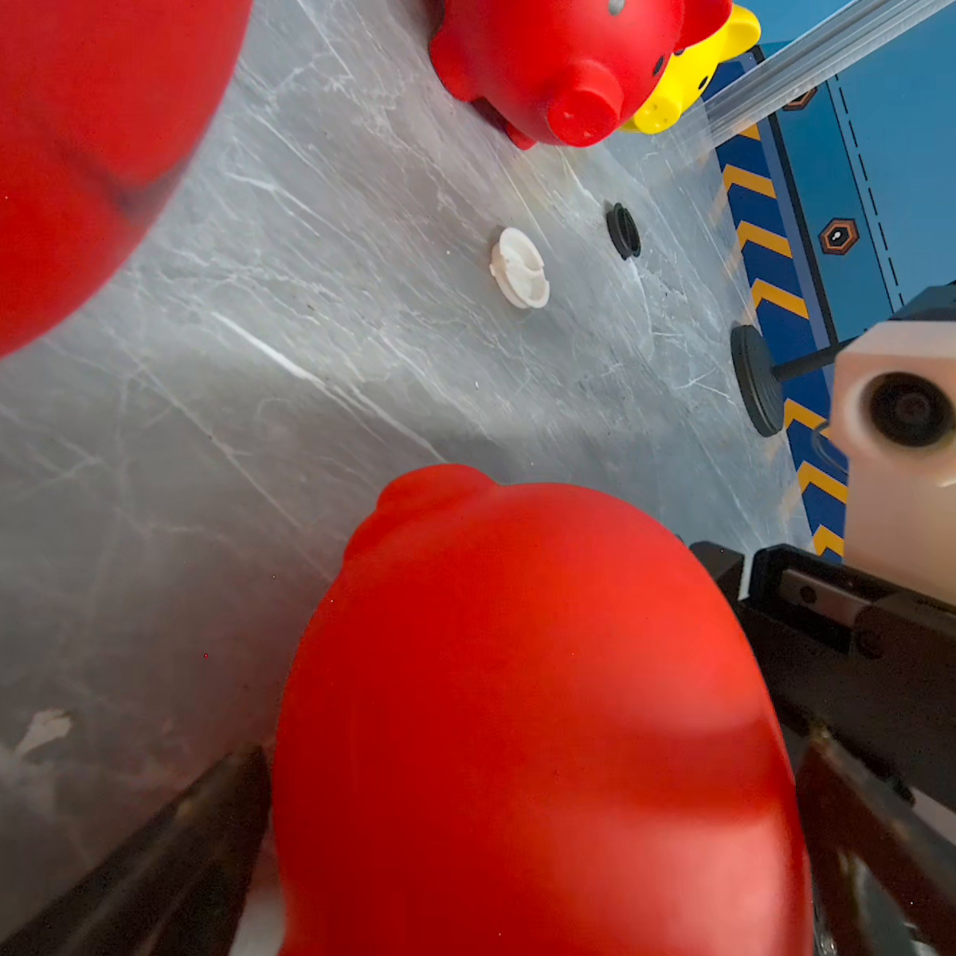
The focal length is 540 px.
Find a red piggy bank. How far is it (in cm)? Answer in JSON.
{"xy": [534, 778], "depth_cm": 7.2}
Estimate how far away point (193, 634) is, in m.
0.119
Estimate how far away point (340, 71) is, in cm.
19.3
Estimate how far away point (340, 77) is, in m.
0.192
